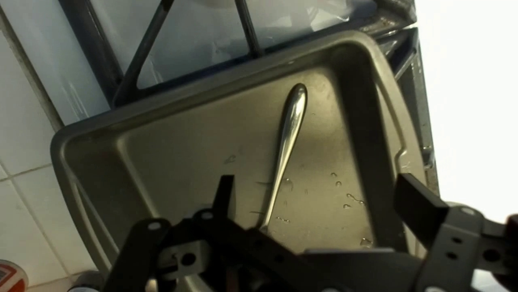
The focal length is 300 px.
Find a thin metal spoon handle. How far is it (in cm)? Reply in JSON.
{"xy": [297, 97], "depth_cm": 22.8}
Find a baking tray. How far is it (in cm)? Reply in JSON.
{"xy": [143, 158], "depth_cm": 24.0}
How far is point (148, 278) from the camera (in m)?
0.083
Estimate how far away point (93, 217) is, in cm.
20.6
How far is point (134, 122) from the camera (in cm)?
20.9
